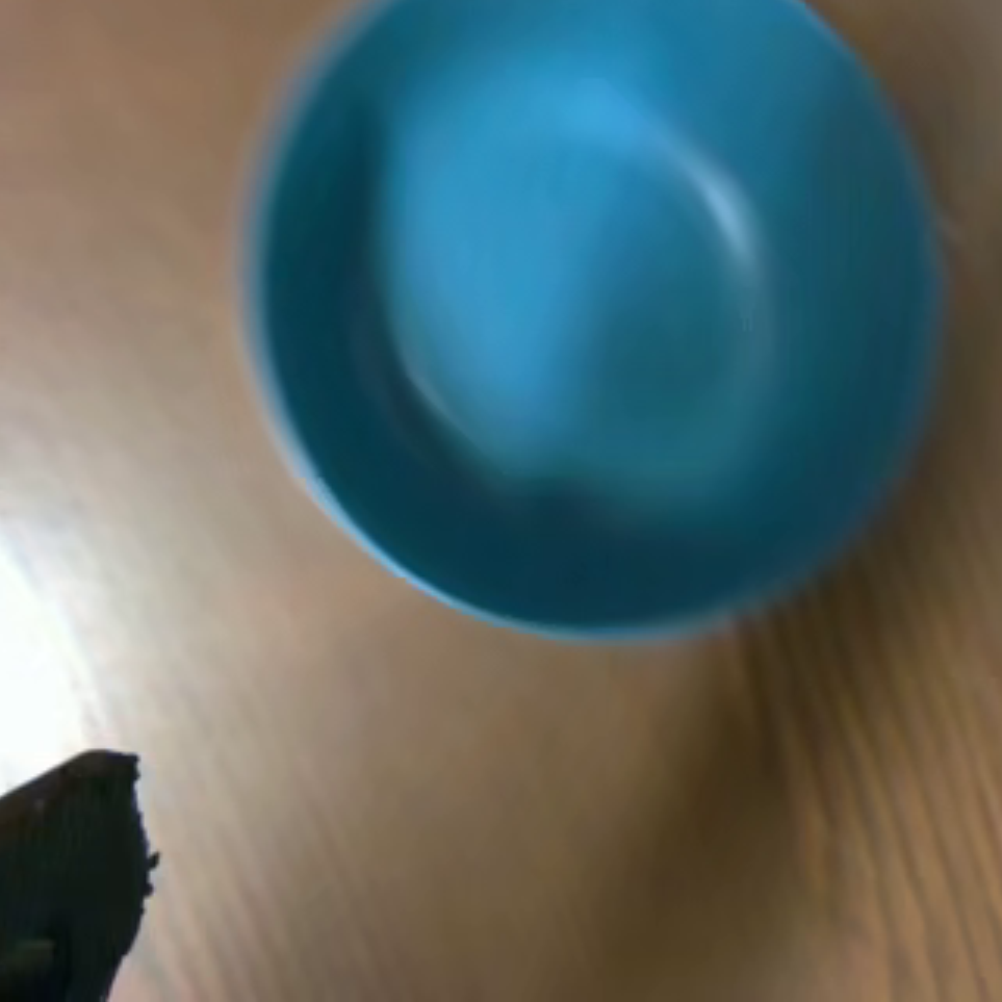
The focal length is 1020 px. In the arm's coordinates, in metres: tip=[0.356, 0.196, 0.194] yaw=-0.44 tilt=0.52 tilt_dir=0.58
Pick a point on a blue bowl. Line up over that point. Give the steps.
Blue bowl: pixel (594, 304)
Where the gripper would land: (419, 569)
Gap right in the image ≈ 0.056 m
Gap up in the image ≈ 0.072 m
Image right, in the arm's axes = (cos(yaw), sin(yaw)) = (cos(-0.44), sin(-0.44)) = (0.905, -0.426)
Image up, in the arm's axes = (-sin(yaw), cos(yaw)) = (0.426, 0.905)
Move = gap right × image right + gap up × image up = 0.056 × (0.905, -0.426) + 0.072 × (0.426, 0.905) = (0.081, 0.041) m
New position = tip + move = (0.356, 0.196) + (0.081, 0.041) = (0.437, 0.237) m
Distance to move = √(0.081² + 0.041²) = 0.091 m
Lined up to begin with (within 0.02 m)? 0.091 ≥ 0.02, so no
